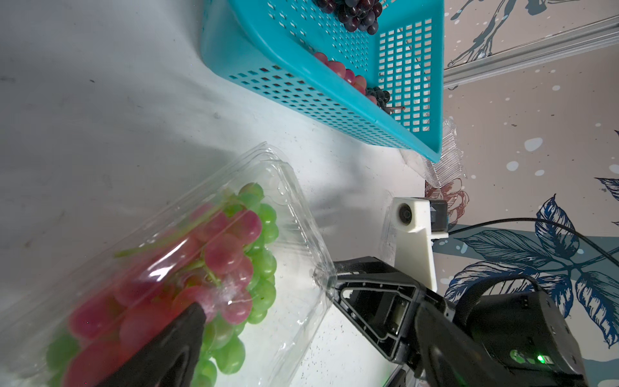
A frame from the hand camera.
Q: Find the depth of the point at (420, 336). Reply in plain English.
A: Approximately 92 millimetres.
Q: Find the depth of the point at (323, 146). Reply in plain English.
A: Approximately 280 millimetres.
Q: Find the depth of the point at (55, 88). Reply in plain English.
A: Approximately 112 millimetres.
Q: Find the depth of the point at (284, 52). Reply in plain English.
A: Approximately 93 millimetres.
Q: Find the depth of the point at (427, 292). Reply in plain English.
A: Approximately 201 millimetres.
